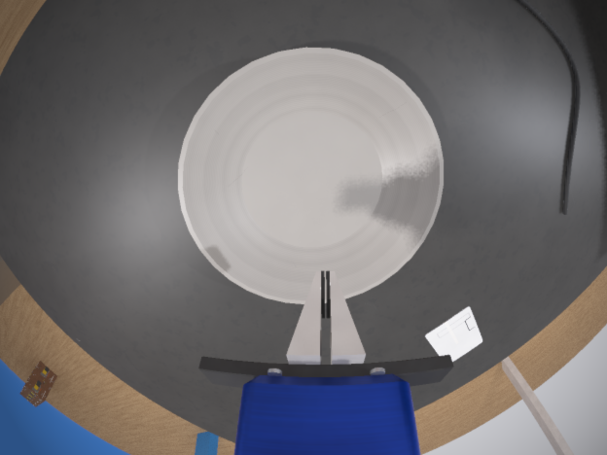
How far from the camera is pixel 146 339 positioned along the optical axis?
0.717 ft

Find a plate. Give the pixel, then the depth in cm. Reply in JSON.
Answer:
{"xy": [310, 173], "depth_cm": 15.9}

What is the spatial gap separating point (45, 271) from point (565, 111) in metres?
0.52

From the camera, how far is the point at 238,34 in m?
0.12

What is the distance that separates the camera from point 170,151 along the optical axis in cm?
15.1

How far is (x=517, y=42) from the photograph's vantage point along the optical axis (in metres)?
0.12

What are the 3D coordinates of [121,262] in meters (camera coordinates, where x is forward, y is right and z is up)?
(0.182, -0.147, -0.028)

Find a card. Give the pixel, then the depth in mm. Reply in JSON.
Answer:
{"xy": [455, 335], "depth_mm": 241}

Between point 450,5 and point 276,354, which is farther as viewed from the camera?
point 276,354

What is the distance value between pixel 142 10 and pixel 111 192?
12.4cm

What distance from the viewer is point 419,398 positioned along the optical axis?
29.8 centimetres

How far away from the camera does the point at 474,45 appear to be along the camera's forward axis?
4.98 inches

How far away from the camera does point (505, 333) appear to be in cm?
25.7

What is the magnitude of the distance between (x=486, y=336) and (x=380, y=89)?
0.30 m

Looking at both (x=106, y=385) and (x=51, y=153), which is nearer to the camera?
(x=51, y=153)

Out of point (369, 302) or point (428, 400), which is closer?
point (369, 302)

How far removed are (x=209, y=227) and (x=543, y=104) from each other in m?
0.27

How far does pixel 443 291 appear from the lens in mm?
211

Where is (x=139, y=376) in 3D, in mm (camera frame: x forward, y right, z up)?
(247, -199, -174)
